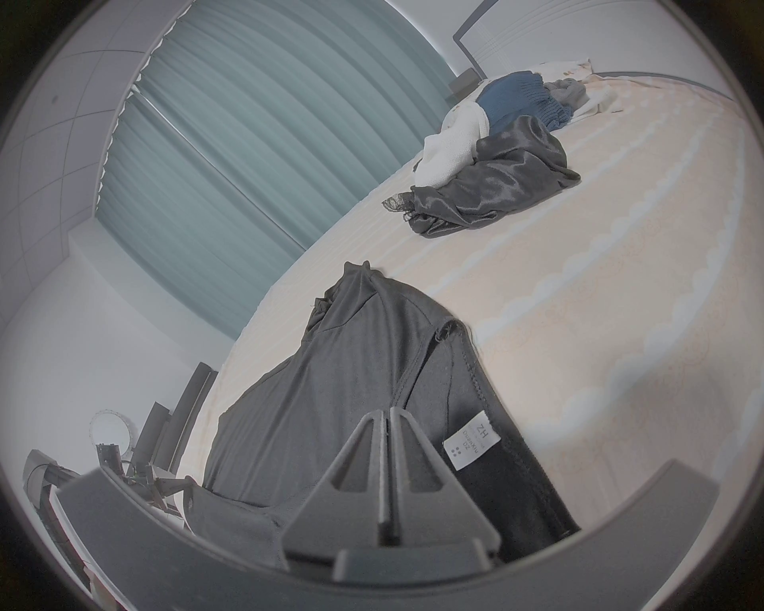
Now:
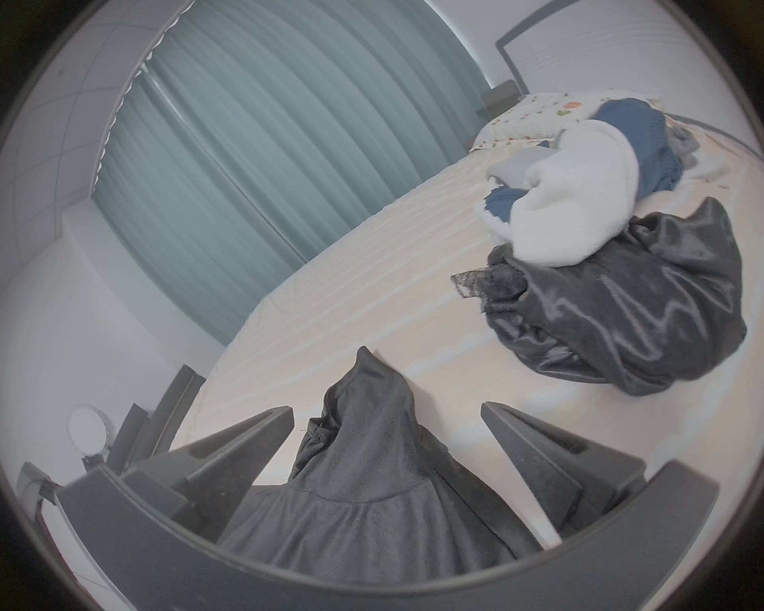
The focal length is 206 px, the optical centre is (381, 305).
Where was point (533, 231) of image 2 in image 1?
[423, 173]
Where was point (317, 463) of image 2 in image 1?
[319, 324]
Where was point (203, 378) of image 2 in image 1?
[217, 371]
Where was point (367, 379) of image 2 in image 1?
[349, 274]
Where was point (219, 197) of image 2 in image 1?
[222, 201]
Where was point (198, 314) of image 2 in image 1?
[210, 313]
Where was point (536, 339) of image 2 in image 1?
[423, 219]
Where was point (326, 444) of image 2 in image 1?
[325, 313]
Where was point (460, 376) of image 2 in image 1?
[396, 254]
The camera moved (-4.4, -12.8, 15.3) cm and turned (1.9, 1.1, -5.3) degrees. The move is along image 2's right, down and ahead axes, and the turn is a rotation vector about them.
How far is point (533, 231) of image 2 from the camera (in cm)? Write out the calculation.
Same point in image 1: (423, 173)
Lens distortion: too large to triangulate
Depth by eye ~ 13.7 cm
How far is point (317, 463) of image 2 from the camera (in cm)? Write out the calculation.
Same point in image 1: (319, 324)
Lens distortion: too large to triangulate
Depth by eye ~ 17.0 cm
